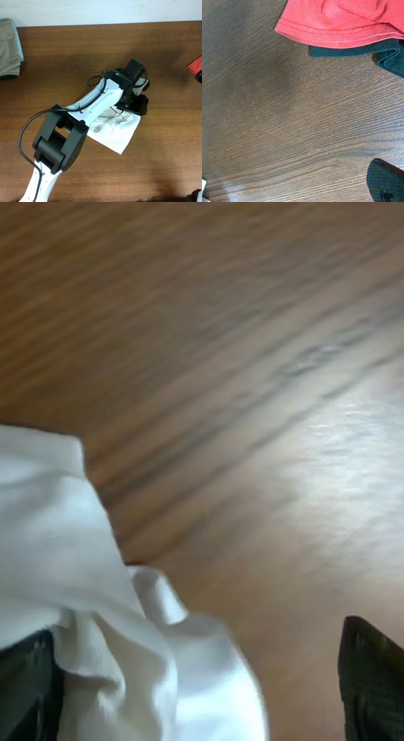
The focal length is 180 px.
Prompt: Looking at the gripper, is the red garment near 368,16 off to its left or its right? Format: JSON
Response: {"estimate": "right"}

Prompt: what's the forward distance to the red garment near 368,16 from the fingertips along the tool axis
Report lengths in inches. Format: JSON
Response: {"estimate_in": 5.4}

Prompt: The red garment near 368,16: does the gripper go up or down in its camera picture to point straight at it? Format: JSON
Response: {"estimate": "up"}

